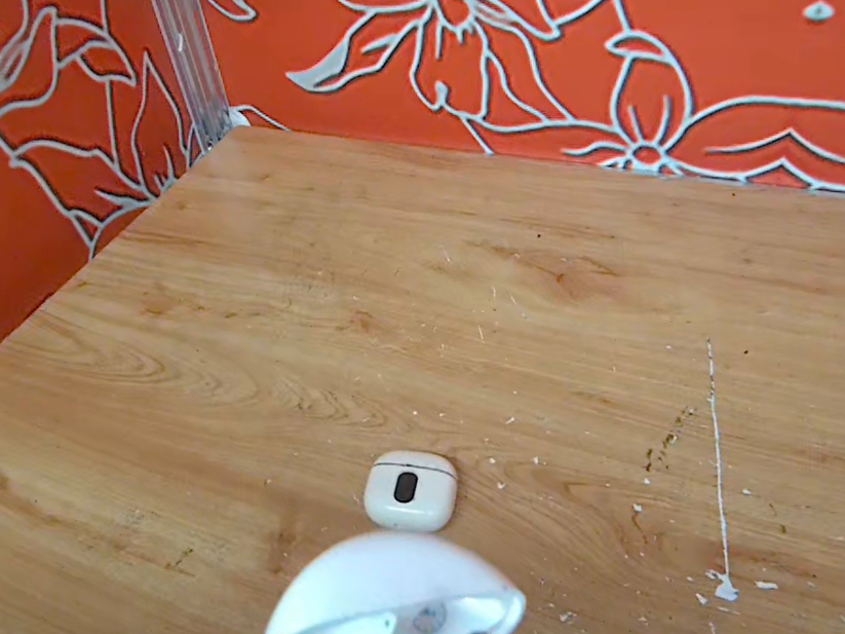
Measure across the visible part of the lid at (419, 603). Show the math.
Real size ≈ 4.3 cm
Opposite edges: (266, 629), (517, 588)
Apparent size = √((517 − 266)² + (629 − 588)²) = 254 px
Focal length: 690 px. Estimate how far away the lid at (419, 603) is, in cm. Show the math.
Distance from the camera = focal length × real size ÷ apparent size = 690 × 4.3 ÷ 254 = 11.7 cm
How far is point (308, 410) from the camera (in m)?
0.484
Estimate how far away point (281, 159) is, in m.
0.749
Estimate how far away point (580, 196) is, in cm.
63.0
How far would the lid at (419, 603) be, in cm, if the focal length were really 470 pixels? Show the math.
Distance from the camera = focal length × real size ÷ apparent size = 470 × 4.3 ÷ 254 = 8.0 cm
